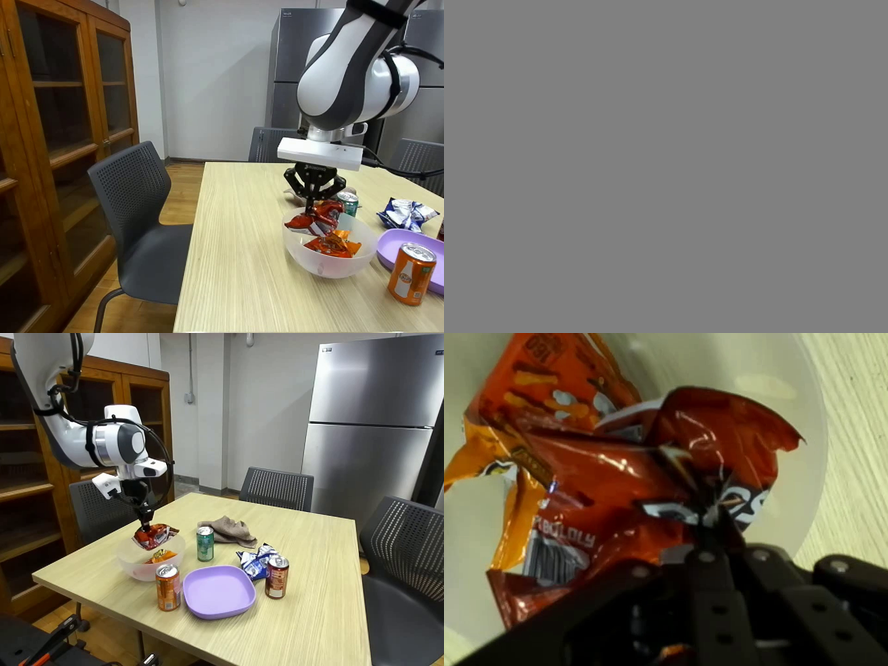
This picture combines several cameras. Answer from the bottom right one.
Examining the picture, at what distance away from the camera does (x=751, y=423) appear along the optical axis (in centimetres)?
16.3

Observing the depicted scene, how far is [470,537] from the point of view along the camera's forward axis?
244mm

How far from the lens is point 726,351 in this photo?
24.7 centimetres

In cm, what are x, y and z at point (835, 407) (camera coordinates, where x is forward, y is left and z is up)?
(28.6, -9.7, 5.4)

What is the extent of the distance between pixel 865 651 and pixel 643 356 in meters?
0.21

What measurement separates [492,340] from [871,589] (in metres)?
0.22

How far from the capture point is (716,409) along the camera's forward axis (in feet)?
0.53

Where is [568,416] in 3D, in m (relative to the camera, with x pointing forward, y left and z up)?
(0.221, 0.046, 0.039)

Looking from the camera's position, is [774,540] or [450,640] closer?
[774,540]

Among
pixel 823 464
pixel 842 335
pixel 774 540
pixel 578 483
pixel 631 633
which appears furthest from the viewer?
pixel 842 335

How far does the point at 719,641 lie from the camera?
9.0cm

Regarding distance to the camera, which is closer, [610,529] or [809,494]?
[610,529]

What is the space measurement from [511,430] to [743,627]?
15.1 cm

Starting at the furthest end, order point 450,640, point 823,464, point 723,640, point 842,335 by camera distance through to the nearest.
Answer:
point 450,640 > point 842,335 > point 823,464 > point 723,640

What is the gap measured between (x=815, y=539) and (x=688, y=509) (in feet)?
0.64

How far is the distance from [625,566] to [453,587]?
14.3 cm

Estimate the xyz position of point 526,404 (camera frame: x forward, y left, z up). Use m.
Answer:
(0.211, 0.064, 0.043)

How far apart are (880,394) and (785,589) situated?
0.22 meters

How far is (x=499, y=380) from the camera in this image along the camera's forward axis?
0.20m

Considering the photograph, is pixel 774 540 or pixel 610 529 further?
pixel 774 540

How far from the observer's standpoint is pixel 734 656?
84 mm

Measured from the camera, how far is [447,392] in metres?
0.24

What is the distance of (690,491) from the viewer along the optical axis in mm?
157
